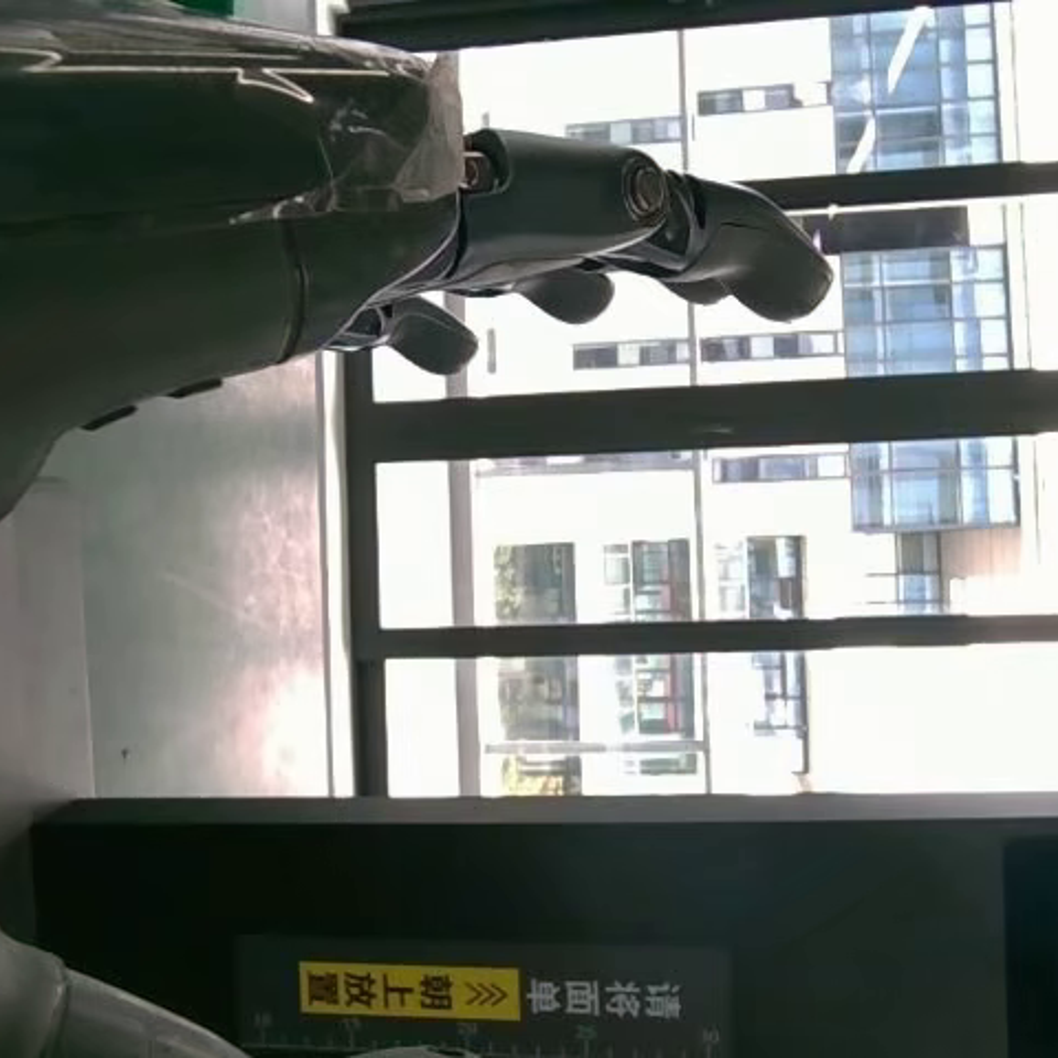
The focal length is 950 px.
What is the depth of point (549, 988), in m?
0.349
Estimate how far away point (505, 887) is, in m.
0.354
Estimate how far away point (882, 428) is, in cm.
185.5
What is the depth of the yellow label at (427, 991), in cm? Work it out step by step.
Actual size: about 8.6 cm
Endpoints: (297, 987), (520, 994)
Apparent size = sqrt((520 - 297)^2 + (994 - 987)^2) = 223 px
Depth = focal length * actual size / apparent size = 950 * 8.6 / 223 = 36.6 cm
